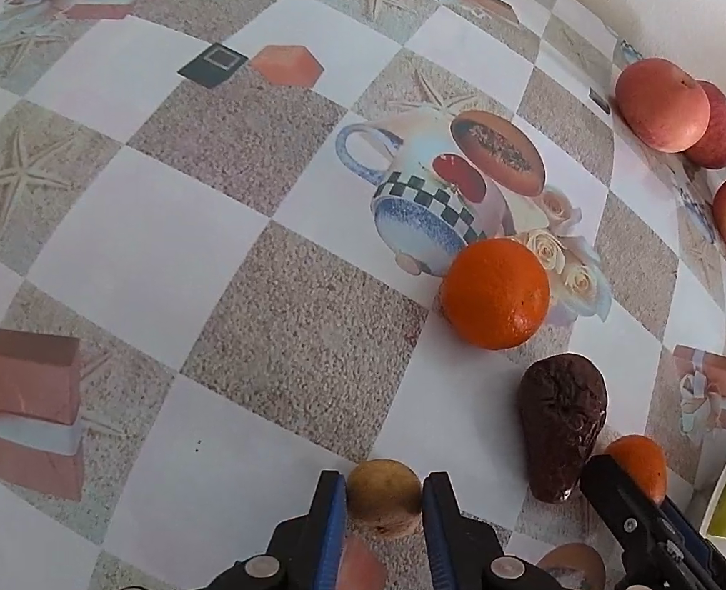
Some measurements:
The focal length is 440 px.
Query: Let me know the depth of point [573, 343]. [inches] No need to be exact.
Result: 7 in.
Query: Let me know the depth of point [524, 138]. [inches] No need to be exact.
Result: 8 in.
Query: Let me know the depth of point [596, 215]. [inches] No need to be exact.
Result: 8 in.
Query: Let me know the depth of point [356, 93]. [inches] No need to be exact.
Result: 7 in.
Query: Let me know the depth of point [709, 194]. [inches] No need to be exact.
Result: 11 in.
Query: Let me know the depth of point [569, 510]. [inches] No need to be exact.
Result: 6 in.
